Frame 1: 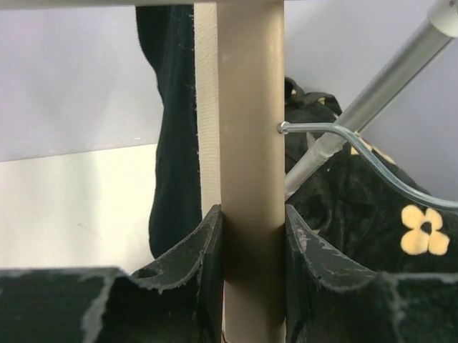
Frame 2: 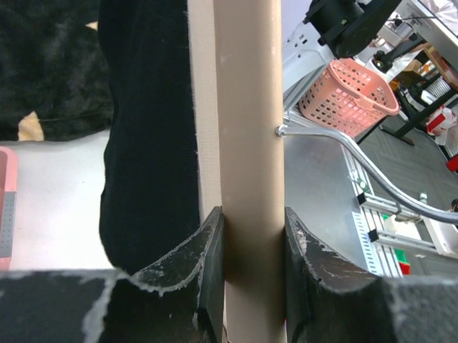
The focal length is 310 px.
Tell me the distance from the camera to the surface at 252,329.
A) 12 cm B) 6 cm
A

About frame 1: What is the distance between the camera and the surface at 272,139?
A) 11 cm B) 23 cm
A

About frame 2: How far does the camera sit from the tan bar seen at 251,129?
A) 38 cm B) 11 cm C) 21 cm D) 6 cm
B

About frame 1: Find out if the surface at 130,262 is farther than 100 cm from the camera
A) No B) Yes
A

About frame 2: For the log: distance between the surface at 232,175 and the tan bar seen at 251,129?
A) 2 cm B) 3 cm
A

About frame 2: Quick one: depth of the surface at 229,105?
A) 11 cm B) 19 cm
A

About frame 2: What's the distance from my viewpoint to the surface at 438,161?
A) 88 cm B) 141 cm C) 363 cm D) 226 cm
C

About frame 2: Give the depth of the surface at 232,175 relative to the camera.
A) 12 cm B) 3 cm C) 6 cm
A

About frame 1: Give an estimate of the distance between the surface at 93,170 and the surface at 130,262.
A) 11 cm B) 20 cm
B

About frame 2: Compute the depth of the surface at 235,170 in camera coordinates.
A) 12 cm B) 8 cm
A

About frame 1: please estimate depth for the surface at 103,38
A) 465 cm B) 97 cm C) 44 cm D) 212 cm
C

